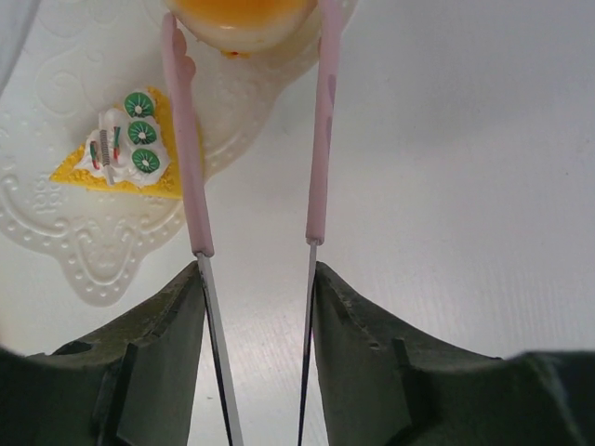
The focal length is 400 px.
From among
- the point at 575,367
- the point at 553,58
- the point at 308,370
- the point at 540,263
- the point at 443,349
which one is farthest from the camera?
the point at 308,370

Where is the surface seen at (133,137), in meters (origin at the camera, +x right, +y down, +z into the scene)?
(-0.066, -0.035, 0.157)

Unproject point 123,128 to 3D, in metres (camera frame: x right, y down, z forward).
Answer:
(-0.071, -0.038, 0.156)

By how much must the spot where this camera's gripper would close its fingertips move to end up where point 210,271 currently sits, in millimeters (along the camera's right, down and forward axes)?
(-32, 9, 65)

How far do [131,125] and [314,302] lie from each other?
3.94 inches

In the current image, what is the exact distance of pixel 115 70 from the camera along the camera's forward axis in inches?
7.68

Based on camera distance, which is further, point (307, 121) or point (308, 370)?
point (308, 370)

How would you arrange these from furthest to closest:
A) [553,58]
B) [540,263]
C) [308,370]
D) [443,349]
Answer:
1. [308,370]
2. [540,263]
3. [553,58]
4. [443,349]

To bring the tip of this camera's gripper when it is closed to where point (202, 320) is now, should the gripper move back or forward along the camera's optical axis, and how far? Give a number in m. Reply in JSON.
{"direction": "back", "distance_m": 0.018}

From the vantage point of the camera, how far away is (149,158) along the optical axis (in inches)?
6.19

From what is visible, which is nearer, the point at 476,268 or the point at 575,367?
the point at 575,367

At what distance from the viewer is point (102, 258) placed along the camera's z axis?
220mm

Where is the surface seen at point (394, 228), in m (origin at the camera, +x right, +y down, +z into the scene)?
(0.049, 0.003, 0.208)

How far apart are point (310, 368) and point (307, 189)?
0.103 metres

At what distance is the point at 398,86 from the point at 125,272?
174mm

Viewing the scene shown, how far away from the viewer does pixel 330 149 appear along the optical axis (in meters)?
0.200

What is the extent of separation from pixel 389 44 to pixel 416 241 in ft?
0.314

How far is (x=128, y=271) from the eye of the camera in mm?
220

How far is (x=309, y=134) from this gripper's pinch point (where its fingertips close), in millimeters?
81

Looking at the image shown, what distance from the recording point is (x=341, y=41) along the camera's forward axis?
18.8 centimetres

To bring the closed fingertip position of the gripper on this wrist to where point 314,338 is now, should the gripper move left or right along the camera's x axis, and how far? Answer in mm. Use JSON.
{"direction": "right", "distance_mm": 20}

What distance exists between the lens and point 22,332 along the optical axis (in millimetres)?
234

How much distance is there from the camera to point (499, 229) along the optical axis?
0.206m

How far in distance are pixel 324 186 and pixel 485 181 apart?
77 millimetres

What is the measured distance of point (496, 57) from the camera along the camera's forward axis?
18.8 centimetres

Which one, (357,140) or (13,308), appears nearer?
(357,140)

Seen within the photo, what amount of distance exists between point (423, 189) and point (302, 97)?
0.245ft
